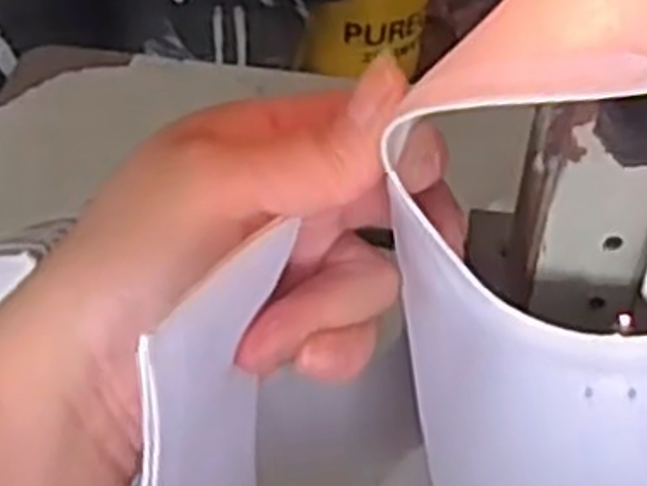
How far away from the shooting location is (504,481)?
0.280 m

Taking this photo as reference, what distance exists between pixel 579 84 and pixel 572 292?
81 millimetres

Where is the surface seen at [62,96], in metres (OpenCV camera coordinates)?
(-0.172, -0.098, 0.745)

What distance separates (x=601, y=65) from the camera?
218mm

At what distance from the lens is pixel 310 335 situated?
0.924 ft

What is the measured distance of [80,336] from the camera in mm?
255

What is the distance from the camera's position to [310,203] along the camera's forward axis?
0.875 ft

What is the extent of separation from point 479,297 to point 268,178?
59 mm

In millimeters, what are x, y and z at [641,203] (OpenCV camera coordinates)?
(78, -10, 263)

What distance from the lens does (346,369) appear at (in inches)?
11.37

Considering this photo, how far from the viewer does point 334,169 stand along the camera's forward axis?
0.880 feet

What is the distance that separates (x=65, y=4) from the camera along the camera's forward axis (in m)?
1.676

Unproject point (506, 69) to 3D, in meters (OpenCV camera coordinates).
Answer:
(0.039, -0.037, 0.230)

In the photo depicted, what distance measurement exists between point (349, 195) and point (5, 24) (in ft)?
4.905

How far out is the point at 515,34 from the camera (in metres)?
0.235

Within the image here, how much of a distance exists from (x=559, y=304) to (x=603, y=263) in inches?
0.71

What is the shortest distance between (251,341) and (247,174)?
4.2 centimetres

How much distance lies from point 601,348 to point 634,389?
0.014 metres
